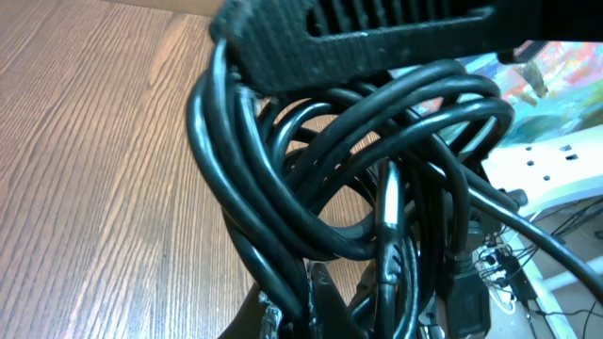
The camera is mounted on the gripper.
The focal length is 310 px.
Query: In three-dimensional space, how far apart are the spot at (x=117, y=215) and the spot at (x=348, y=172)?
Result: ~38.1 centimeters
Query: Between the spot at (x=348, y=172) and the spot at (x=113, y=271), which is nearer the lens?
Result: the spot at (x=348, y=172)
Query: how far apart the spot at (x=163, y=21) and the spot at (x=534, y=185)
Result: ~69.9 centimeters
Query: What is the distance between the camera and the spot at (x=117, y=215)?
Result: ~37.4 centimeters
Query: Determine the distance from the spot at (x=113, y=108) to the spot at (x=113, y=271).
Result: ~26.2 centimeters
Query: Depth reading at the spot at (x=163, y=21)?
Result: ~63.7 centimeters
